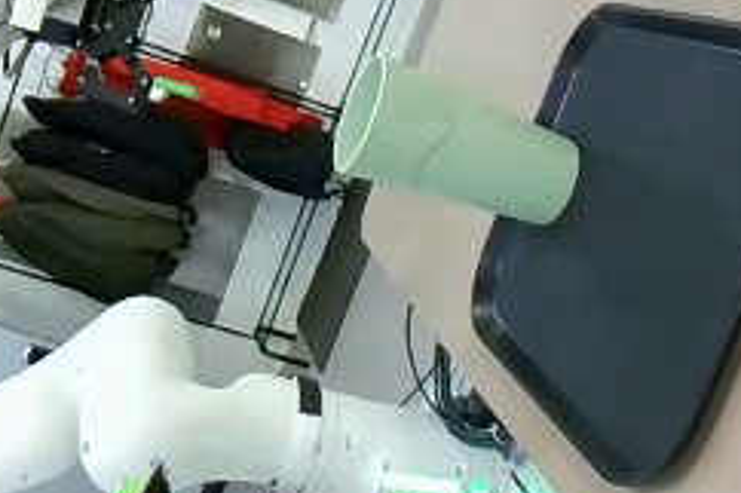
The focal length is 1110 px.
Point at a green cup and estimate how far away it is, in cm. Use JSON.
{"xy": [414, 133], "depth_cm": 72.2}
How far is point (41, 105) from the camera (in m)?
3.960
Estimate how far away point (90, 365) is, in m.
0.992
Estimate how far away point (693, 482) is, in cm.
54.2
